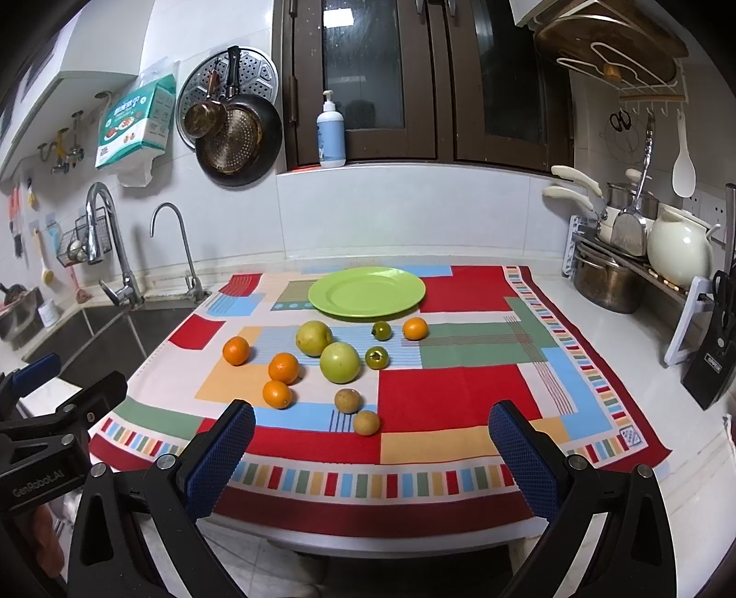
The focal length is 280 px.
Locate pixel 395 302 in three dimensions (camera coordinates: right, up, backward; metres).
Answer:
(0.042, 0.024, -0.502)

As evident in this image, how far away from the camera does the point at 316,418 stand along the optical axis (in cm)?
28.8

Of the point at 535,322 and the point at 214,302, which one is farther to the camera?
the point at 214,302

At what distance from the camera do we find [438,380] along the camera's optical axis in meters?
0.334

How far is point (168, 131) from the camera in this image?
1.527 ft

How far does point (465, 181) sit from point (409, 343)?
39.8 centimetres

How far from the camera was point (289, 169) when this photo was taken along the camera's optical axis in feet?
2.002

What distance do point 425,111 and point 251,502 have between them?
30.11 inches

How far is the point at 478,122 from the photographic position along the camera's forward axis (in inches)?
20.87

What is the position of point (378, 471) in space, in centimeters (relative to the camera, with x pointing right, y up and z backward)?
(0.6, -14.1, -23.1)

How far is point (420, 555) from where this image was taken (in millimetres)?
160

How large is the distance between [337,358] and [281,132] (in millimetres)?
513

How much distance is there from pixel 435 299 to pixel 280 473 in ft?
1.317

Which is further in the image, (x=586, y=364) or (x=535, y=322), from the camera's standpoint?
(x=535, y=322)

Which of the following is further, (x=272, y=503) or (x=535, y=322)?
(x=535, y=322)

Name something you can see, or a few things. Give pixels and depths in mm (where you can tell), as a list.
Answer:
- knife block (713, 359)
- soap bottle (331, 134): 517 mm
- empty green plate (367, 291): 554 mm
- white jug (681, 253)
- patterned cloth (460, 391): 314 mm

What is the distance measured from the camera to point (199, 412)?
0.287 m

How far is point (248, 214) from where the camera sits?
0.604 m
